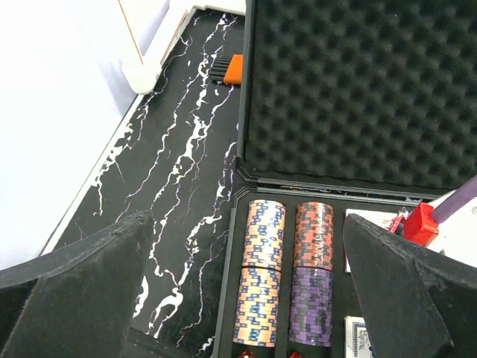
Question: I need to center on the case @ (396, 89). Shift left or right?
Answer: Right

Question: How far forward is the case @ (396, 89), measured from the fingertips along where the gripper points?
Answer: 7.8in

